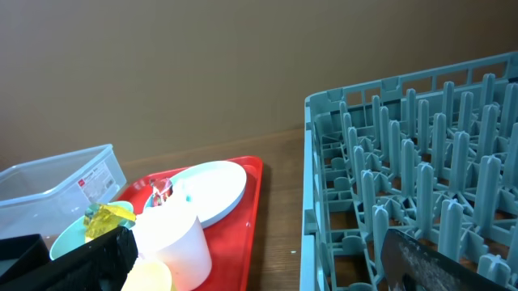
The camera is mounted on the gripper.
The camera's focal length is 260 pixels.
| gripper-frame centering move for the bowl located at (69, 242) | left: 28.6 centimetres and down: 22.8 centimetres |
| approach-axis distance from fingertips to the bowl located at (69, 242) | 22.4 centimetres |
